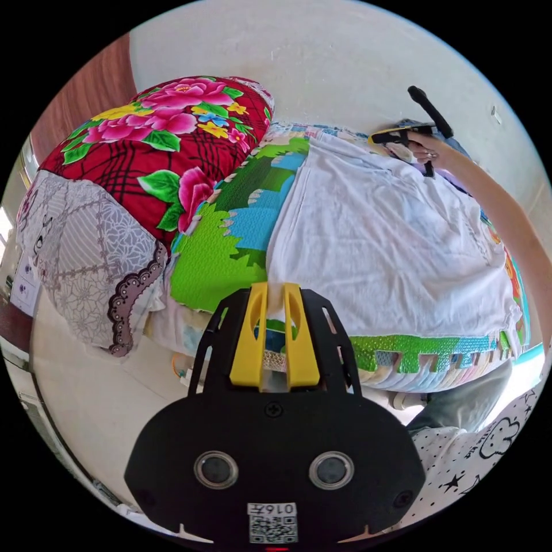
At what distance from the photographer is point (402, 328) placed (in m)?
0.168

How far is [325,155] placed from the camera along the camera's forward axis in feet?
1.124

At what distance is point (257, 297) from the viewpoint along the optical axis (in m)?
0.105

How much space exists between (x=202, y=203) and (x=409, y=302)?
0.362 meters

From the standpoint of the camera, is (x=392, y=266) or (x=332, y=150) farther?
(x=332, y=150)

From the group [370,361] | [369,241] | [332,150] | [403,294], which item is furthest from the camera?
[332,150]

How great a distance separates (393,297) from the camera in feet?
0.624

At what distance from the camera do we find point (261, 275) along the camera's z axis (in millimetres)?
198

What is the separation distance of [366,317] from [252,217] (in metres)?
0.213

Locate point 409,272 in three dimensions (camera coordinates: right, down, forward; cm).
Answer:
(20.7, -1.5, 20.6)

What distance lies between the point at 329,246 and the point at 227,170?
0.242 meters

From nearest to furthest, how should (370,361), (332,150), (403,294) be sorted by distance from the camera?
(370,361) → (403,294) → (332,150)

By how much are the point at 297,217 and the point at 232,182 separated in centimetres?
15.9

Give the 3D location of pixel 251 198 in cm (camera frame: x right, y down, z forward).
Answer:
(-4.6, -14.4, 25.6)

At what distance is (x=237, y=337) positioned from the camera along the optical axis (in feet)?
0.256

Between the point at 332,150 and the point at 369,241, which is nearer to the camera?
the point at 369,241

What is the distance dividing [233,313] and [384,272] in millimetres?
215

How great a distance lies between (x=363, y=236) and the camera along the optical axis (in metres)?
0.232

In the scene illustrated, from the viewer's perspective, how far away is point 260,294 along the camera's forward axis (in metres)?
0.108

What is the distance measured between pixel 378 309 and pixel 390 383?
0.117 meters

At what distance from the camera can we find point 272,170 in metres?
0.308

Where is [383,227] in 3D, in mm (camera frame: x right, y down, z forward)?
(185, -96, 242)
